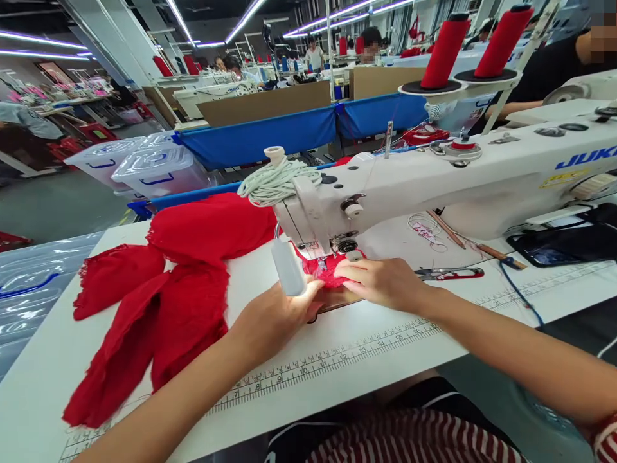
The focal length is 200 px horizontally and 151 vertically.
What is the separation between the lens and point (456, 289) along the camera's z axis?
286mm

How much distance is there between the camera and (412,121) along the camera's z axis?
189.2 cm

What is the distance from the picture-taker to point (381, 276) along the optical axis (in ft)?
0.773

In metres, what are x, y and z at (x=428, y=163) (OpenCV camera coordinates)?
(0.116, -0.087, 0.185)

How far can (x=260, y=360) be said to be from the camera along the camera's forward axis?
21.9cm

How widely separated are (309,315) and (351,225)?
6.79 inches

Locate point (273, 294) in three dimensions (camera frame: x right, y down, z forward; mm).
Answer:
(-40, 97, 243)

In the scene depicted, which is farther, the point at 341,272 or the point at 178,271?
the point at 178,271

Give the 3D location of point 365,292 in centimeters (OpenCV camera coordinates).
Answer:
(7.5, 10.8, 26.5)

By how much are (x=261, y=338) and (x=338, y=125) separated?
6.189 feet

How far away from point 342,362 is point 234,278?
0.237 meters

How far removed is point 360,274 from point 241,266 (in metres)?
0.231

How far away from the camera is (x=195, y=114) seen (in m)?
1.599

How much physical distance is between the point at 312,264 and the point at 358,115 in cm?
175.0

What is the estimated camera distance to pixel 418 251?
349 millimetres

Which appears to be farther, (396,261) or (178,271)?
(178,271)

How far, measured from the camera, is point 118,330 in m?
0.287

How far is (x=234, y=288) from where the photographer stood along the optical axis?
364 millimetres

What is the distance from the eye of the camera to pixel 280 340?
223mm

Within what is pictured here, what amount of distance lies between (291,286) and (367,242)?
22.1 centimetres
